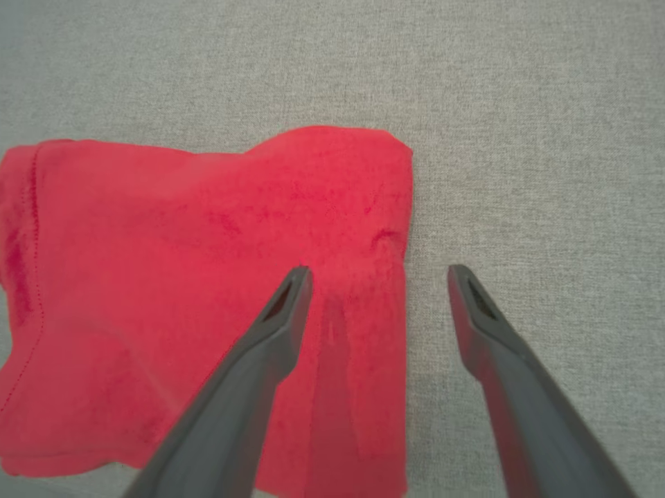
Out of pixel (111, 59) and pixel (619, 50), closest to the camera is pixel (619, 50).
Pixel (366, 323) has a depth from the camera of 14.4 cm.
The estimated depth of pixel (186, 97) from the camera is 21.9 cm.
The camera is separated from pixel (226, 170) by 15.8 cm.
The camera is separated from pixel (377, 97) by 18.8 cm.
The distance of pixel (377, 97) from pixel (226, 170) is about 9.2 cm.
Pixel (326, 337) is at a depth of 14.4 cm.
